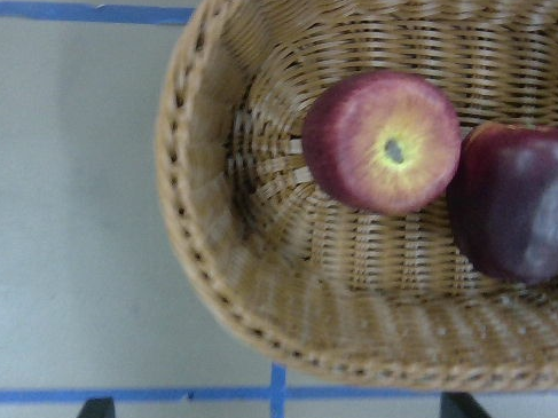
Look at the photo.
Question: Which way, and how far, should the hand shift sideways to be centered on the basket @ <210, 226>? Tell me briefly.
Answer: 2.6 cm to the left, approximately.

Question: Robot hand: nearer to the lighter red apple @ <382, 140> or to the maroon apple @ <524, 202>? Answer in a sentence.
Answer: The lighter red apple is nearest.

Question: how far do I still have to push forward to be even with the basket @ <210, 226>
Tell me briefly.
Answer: Around 11.8 cm forward.

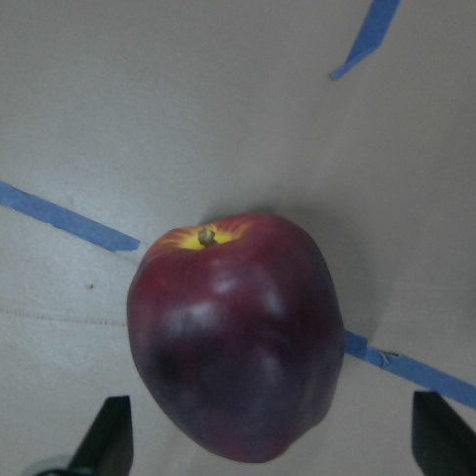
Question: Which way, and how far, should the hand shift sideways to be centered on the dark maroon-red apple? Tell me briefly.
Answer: 1.0 cm to the left, approximately.

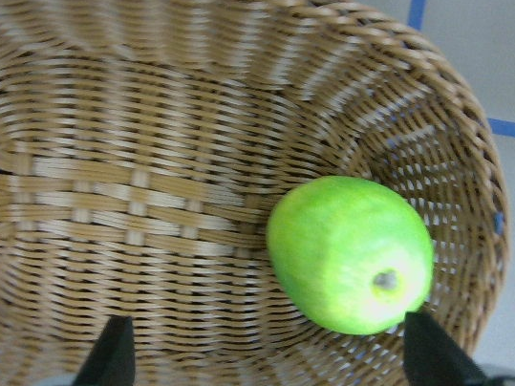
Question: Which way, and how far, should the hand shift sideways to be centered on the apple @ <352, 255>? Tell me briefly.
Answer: 4.4 cm to the right, approximately.

